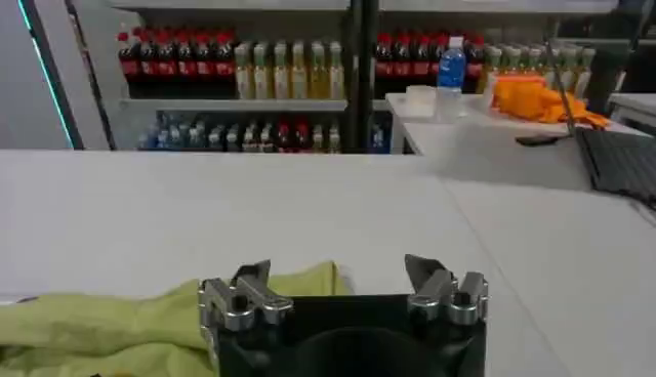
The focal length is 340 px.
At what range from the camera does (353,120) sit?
1311mm

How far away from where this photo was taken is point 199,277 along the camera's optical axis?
1.196 feet

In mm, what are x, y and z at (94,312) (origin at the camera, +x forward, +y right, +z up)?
(316, -224, -111)

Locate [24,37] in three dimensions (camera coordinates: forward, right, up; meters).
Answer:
(1.763, -1.611, 0.824)

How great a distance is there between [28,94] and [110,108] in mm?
1080

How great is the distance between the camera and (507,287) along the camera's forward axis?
357 millimetres

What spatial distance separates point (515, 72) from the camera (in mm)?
1343

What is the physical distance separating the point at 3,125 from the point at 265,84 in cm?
179.4

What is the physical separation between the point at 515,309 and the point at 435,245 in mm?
115

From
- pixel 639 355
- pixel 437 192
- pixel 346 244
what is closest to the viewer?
pixel 639 355

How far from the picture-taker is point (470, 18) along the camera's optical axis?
1.467 meters

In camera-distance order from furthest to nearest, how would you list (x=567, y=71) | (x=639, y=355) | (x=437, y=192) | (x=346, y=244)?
(x=567, y=71)
(x=437, y=192)
(x=346, y=244)
(x=639, y=355)

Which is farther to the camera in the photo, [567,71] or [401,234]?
[567,71]

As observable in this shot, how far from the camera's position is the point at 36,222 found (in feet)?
1.486

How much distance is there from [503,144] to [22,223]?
869 millimetres

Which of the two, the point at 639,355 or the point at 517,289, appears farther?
the point at 517,289

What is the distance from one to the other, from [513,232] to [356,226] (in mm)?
208

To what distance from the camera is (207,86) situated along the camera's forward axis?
1340 millimetres

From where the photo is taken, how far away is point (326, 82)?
1.328 metres

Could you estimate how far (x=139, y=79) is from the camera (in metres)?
1.315

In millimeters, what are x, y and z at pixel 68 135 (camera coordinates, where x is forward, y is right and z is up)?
(1989, -1564, 351)

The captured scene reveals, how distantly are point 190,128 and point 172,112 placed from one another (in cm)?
24.1

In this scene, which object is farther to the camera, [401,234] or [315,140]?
[315,140]
